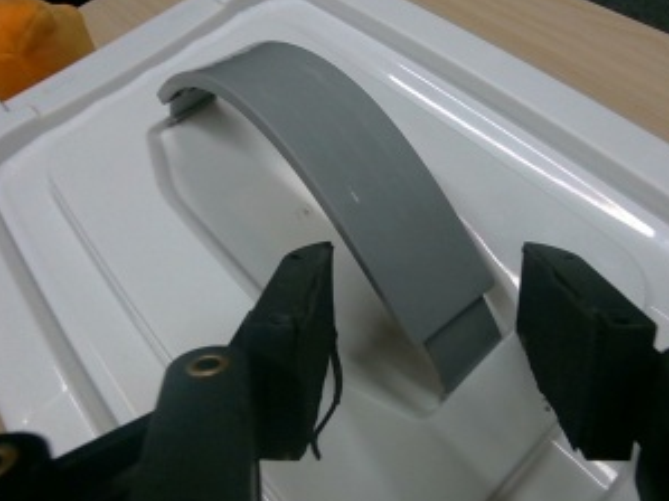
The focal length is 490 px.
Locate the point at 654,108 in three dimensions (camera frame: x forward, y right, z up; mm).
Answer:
(294, 208, 93)

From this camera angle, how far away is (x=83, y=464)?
65mm

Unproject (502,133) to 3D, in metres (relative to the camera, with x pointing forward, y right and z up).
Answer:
(0.206, 0.074, 0.052)

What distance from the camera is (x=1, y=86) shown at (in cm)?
27.5

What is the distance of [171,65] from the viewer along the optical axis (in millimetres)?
245

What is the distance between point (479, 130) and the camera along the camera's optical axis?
20.9cm

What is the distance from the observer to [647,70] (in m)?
0.311

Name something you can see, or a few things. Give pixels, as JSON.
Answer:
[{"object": "handle", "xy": [361, 182]}]

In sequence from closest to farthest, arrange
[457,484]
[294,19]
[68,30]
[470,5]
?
[457,484] → [294,19] → [68,30] → [470,5]

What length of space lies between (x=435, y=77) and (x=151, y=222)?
142 millimetres

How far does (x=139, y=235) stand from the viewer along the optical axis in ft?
0.669

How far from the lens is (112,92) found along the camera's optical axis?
0.781 ft

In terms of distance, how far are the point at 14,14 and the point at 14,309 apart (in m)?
0.180

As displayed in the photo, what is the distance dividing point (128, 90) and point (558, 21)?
30.4 cm

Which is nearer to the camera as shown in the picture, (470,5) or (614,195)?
(614,195)

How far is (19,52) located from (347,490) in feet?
0.903

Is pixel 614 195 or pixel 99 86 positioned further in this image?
pixel 99 86

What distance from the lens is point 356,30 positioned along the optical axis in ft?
0.799
